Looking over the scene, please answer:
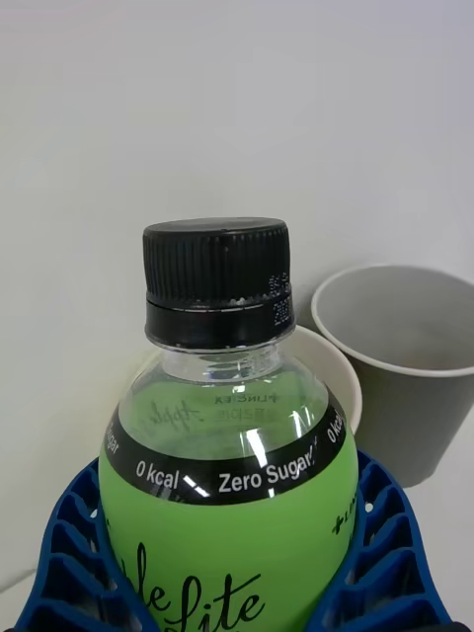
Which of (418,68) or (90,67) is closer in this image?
(90,67)

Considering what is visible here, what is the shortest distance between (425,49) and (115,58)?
0.346 metres

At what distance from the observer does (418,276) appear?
1.605 ft

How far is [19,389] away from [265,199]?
0.292 m

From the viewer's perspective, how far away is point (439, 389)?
0.361 metres

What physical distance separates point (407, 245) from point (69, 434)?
50.6cm

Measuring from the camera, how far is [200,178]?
1.138 ft

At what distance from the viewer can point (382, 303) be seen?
505 mm

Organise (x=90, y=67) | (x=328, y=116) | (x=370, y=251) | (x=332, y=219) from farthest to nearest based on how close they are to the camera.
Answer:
(x=370, y=251) > (x=332, y=219) > (x=328, y=116) > (x=90, y=67)

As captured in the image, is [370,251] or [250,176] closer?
[250,176]

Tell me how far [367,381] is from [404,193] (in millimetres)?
275

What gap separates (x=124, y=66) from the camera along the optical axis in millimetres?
280

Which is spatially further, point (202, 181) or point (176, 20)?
point (202, 181)

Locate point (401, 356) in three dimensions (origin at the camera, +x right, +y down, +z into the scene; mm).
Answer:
(223, 52, 521)

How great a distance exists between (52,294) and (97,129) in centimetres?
13.4

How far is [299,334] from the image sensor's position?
1.371ft

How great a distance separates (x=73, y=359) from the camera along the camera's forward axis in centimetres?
35.6

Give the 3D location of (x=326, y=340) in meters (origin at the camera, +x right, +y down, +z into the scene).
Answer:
(0.092, 0.022, 0.394)

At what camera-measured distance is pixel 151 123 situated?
306 millimetres

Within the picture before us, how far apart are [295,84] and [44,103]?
0.222 metres

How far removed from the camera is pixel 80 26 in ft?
0.840

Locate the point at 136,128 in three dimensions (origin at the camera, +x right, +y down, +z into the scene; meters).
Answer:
(-0.077, -0.148, 0.301)

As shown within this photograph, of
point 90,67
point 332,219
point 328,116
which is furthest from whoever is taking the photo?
point 332,219
